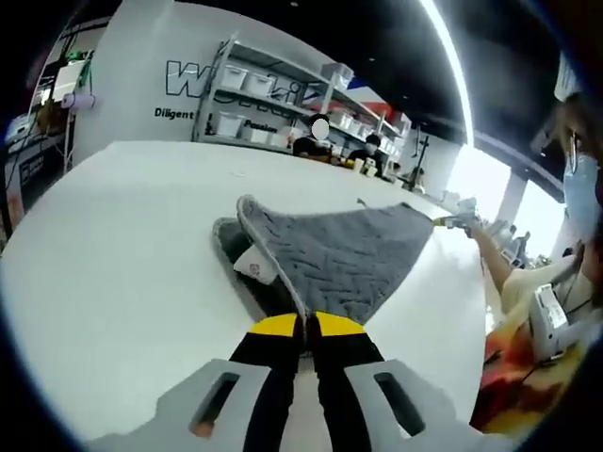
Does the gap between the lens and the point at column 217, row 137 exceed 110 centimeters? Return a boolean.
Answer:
true
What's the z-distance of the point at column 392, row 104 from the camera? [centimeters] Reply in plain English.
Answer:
The point at column 392, row 104 sits 429.8 centimeters from the camera.
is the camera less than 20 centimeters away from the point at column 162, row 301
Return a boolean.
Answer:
true
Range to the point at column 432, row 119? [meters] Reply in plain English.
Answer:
The point at column 432, row 119 sits 4.059 meters from the camera.
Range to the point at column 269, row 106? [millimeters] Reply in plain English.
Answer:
Looking through the camera, the point at column 269, row 106 is about 2563 millimeters away.
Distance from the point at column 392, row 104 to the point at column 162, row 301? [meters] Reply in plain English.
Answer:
The straight-line distance between the point at column 162, row 301 and the point at column 392, row 104 is 5.888 meters.
